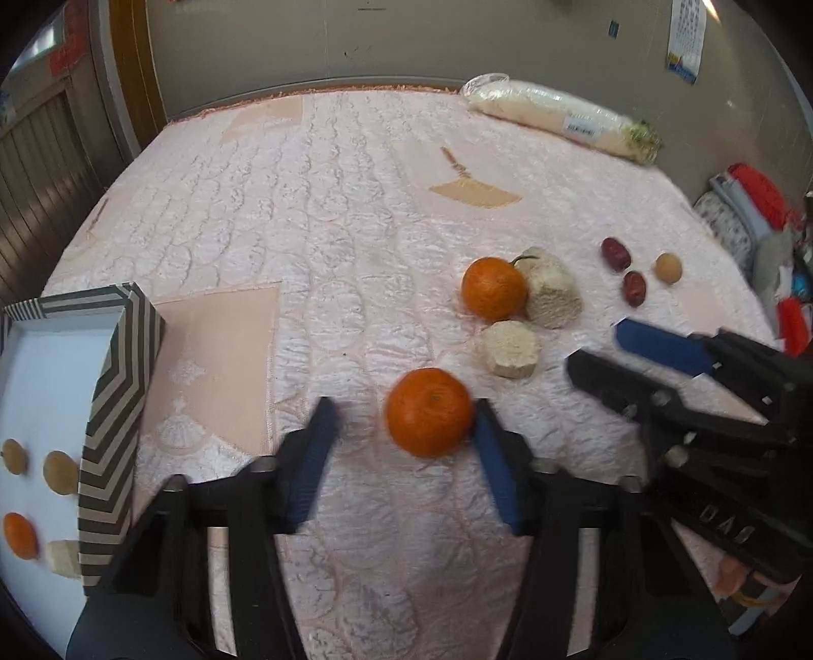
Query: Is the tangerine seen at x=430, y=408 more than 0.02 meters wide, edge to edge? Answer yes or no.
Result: Yes
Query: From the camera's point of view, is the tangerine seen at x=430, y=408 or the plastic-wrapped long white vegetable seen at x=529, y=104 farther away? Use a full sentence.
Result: Of the plastic-wrapped long white vegetable seen at x=529, y=104 and the tangerine seen at x=430, y=408, the more remote from the camera is the plastic-wrapped long white vegetable.
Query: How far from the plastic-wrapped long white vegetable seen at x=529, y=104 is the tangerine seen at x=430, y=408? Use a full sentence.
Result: The segment joining the tangerine seen at x=430, y=408 and the plastic-wrapped long white vegetable seen at x=529, y=104 has a length of 0.404 meters.
